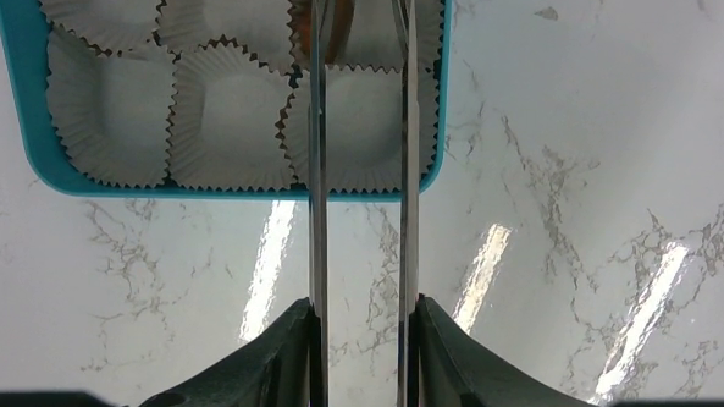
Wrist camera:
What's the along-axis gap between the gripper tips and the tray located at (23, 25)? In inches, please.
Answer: Still 5.0 inches.
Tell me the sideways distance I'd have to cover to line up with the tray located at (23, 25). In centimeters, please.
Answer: Probably 14.8 centimeters to the left.
